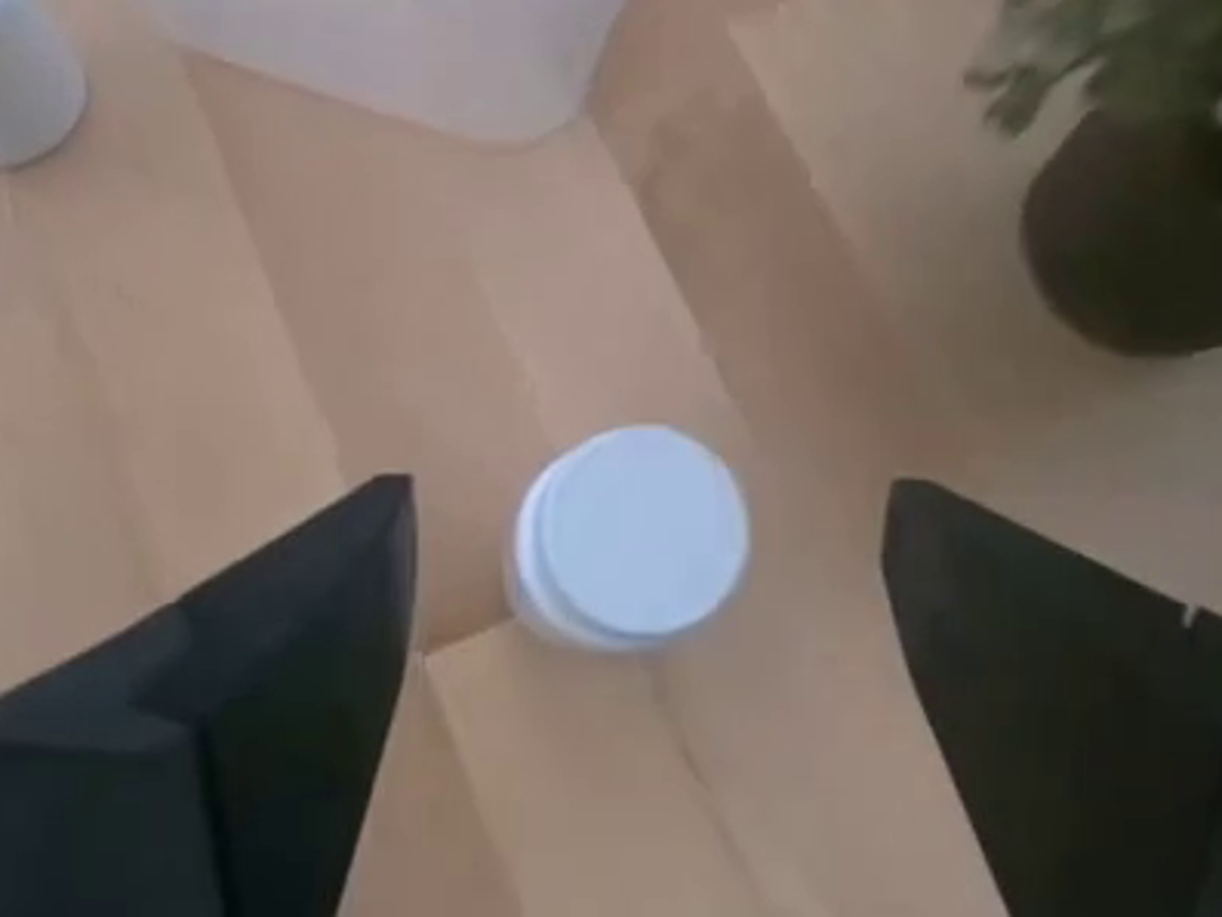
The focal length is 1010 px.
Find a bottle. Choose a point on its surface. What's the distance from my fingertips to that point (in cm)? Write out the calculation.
Where the fingertips would meet: pixel (666, 540), depth ≈ 10.9 cm
Bottle: pixel (632, 533), depth ≈ 15.9 cm
Ahead = object depth - fingertip depth = 15.9 - 10.9 = 5.0 cm
Right of the fingertips ≈ 0.0 cm
Down from the fingertips ≈ 0.8 cm
Distance = √(ahead² + right² + down²) = √(5.0² + 0.0² + 0.8²) = 5.1 cm
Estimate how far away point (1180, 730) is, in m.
0.064
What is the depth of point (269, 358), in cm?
23.7
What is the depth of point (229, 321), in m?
0.239
